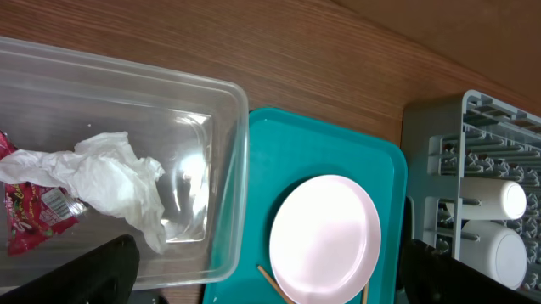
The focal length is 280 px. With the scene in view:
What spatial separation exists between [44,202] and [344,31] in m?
0.463

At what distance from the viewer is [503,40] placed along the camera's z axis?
0.471 meters

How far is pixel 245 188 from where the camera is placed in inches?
10.26

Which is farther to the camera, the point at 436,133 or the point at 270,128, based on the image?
the point at 436,133

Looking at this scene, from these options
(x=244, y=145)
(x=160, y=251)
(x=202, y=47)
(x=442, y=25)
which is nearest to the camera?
(x=244, y=145)

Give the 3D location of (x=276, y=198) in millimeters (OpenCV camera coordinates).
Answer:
(8, 64, 385)

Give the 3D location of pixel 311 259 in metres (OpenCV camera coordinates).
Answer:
(0.059, 0.155, 0.396)

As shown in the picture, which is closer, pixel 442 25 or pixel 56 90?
pixel 56 90

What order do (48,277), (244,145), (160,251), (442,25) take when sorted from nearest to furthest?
(48,277) → (244,145) → (160,251) → (442,25)

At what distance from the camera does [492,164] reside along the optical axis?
51.2 cm

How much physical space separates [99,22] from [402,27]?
1.536 feet

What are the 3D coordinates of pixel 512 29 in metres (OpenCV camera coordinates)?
(0.392, -0.199, 0.442)

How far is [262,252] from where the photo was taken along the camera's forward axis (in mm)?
371

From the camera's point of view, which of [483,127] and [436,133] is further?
[483,127]

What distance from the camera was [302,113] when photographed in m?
0.413

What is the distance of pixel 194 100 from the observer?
1.099ft

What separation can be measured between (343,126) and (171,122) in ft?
0.849

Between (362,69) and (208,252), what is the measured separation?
1.221ft

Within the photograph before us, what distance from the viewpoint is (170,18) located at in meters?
0.348

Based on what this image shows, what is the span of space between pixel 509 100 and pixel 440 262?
29.75 inches

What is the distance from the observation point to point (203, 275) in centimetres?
25.9

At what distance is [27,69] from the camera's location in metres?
0.274

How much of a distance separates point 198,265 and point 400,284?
0.331 m
